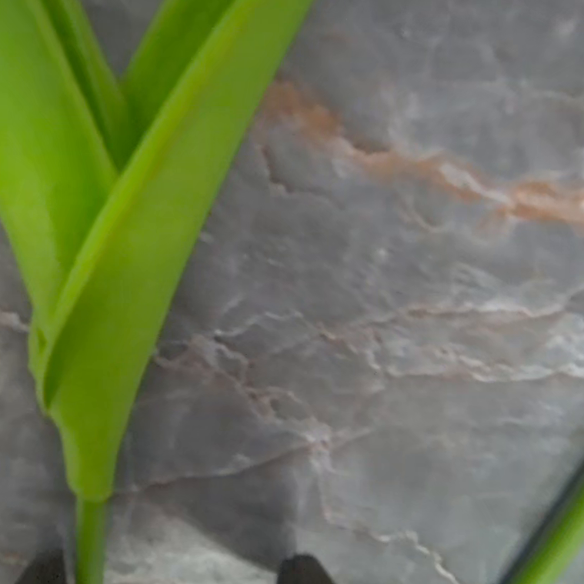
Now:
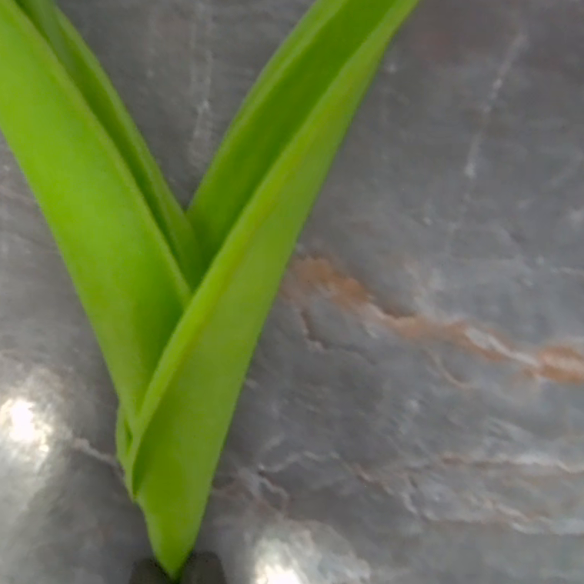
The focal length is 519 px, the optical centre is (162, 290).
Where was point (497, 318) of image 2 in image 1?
[473, 152]
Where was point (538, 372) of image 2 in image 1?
[510, 211]
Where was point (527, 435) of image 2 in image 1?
[494, 281]
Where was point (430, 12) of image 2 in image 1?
out of view
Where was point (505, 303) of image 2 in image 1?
[482, 134]
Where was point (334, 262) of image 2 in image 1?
[300, 87]
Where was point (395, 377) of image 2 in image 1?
[363, 223]
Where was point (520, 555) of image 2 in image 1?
[478, 406]
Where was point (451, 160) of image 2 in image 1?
out of view
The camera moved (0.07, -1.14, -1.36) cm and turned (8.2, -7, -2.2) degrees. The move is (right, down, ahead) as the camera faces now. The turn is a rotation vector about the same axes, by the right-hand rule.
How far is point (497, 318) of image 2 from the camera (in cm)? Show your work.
Match in image 1: (473, 152)
Lens distortion: small, but non-square pixels can throw off triangulation
Estimated depth ≈ 9.0 cm
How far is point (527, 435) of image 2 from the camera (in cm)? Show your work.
Match in image 1: (494, 281)
Lens distortion: small, but non-square pixels can throw off triangulation
Estimated depth ≈ 9.3 cm
